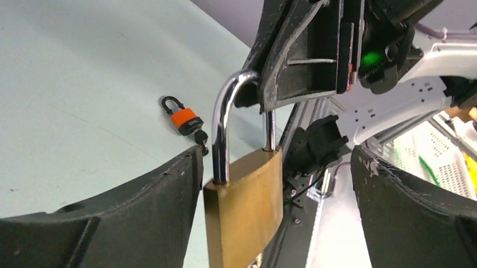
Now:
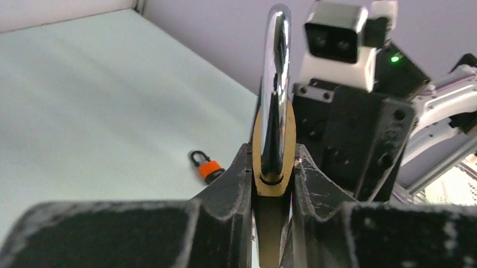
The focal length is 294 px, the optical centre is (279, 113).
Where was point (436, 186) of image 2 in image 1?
[406, 138]
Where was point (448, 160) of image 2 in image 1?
[422, 116]
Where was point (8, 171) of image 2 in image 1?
out of view
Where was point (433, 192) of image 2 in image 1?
[402, 143]
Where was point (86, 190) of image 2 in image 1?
[39, 141]
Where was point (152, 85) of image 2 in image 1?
[111, 15]
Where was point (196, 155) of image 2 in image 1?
[168, 101]
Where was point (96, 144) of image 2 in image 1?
[48, 86]
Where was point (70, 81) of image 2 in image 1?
[1, 3]
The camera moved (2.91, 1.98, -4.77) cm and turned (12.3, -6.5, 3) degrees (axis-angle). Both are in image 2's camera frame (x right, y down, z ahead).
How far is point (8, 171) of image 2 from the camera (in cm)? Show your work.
Match in image 1: out of view, so can't triangulate
Depth ≈ 42.4 cm
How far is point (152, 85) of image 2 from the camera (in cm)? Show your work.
Match in image 1: (111, 15)
Lens distortion: small
Without the rotation = (111, 15) rotated by (-12.3, 6.5, -3) degrees = (156, 92)
Disparity in y = 92 − 85 = 7 px, too small to triangulate
Depth ≈ 69.1 cm
